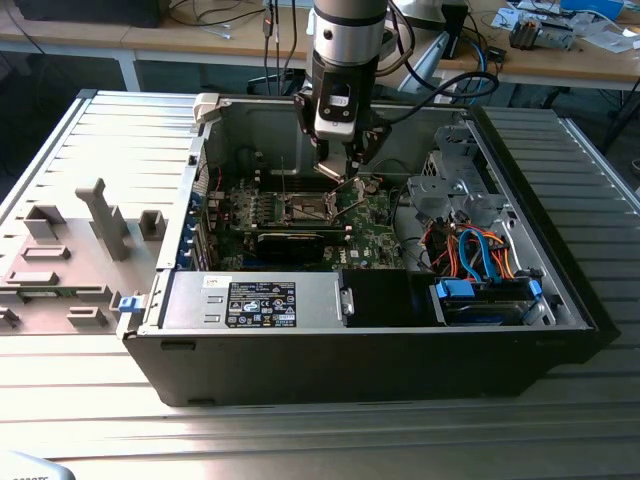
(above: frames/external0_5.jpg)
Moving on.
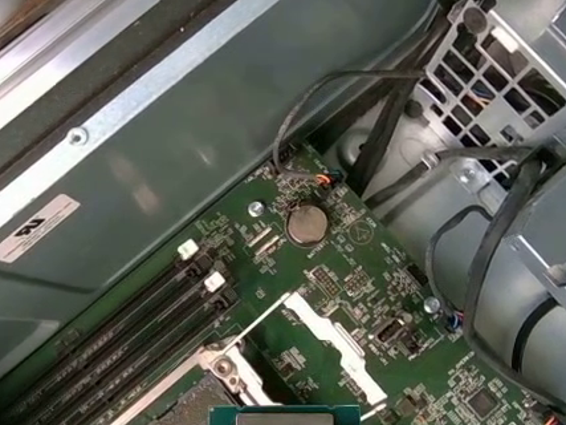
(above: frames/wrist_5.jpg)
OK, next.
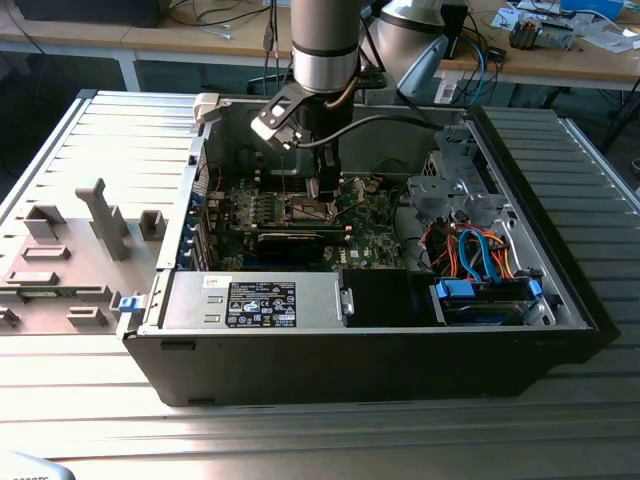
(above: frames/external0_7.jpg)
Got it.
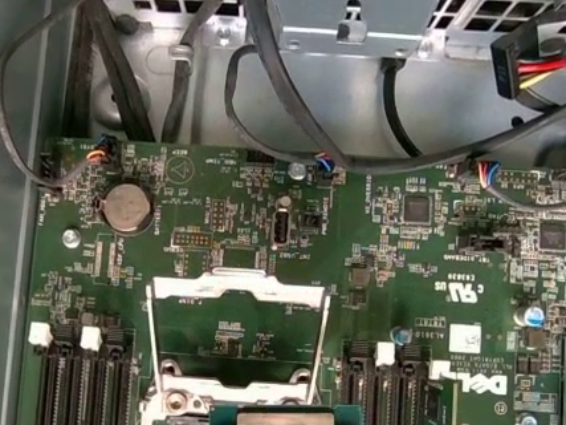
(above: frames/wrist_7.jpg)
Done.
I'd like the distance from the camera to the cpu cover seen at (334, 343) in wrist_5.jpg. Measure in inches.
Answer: Approximately 10.2in
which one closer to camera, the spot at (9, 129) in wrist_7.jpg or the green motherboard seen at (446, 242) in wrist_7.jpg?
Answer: The spot at (9, 129) in wrist_7.jpg
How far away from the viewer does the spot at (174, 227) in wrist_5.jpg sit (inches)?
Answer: Approximately 10.4in
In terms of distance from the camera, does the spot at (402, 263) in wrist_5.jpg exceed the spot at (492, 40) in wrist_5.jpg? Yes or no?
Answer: Yes
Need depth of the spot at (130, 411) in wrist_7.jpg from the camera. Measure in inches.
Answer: Approximately 8.1in
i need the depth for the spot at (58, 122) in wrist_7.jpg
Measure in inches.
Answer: Approximately 9.4in
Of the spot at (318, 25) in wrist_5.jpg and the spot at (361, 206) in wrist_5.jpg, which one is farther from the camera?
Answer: The spot at (361, 206) in wrist_5.jpg
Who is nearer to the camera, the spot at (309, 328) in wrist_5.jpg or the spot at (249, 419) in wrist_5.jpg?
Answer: The spot at (249, 419) in wrist_5.jpg
